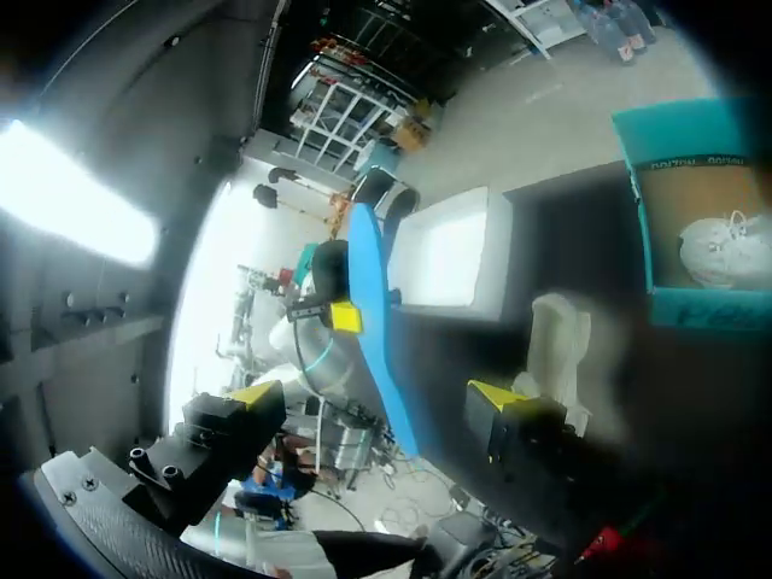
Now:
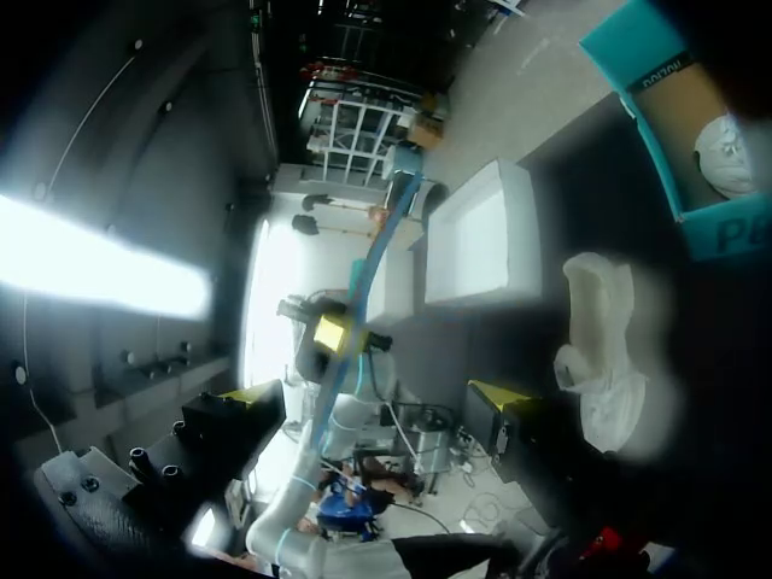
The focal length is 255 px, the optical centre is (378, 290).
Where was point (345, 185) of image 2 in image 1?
[315, 166]
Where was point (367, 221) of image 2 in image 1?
[327, 207]
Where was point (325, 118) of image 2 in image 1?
[316, 96]
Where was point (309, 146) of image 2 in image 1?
[292, 119]
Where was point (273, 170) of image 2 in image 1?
[249, 134]
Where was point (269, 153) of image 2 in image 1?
[252, 116]
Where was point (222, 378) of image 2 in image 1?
[155, 337]
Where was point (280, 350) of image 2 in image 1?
[215, 318]
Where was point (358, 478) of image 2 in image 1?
[279, 463]
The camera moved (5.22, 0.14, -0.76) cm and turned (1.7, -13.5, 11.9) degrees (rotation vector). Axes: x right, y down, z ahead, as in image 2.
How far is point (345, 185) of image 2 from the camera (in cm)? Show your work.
In image 1: (315, 166)
Lens distortion: too large to triangulate
Estimated depth ≈ 489.1 cm
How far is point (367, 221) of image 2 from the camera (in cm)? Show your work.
In image 1: (327, 207)
Lens distortion: small
Corrected for the turn = (327, 207) rotated by (-1.7, 13.5, -11.9) degrees = (373, 223)
Disparity in x = 373 - 367 = 6 px, too small to triangulate
Estimated depth ≈ 496.4 cm
